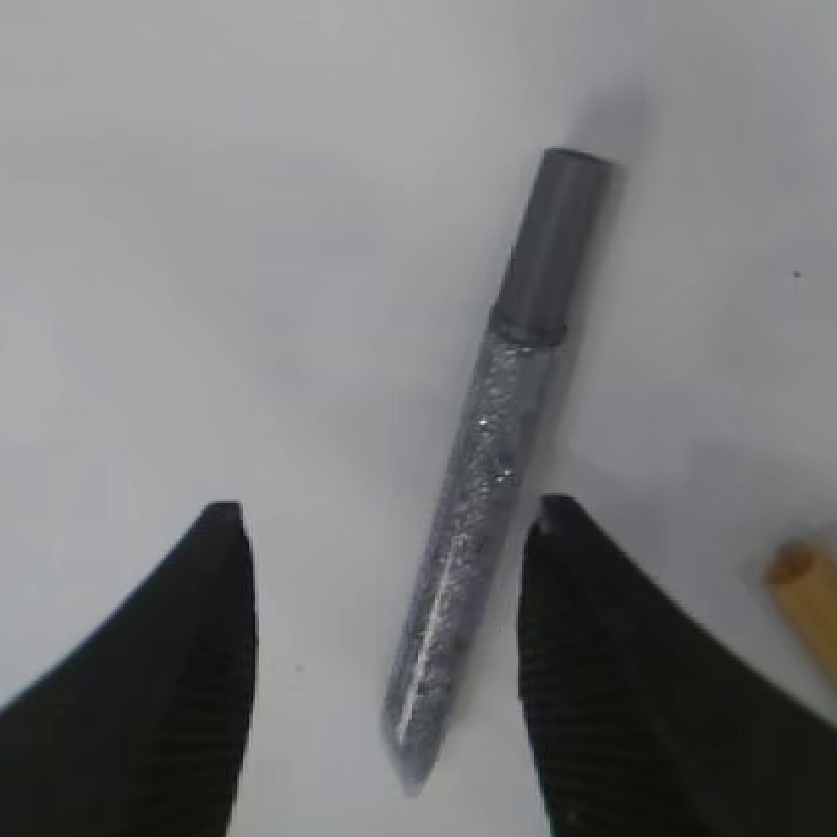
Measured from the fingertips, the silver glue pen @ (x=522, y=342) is 2.0 in away.
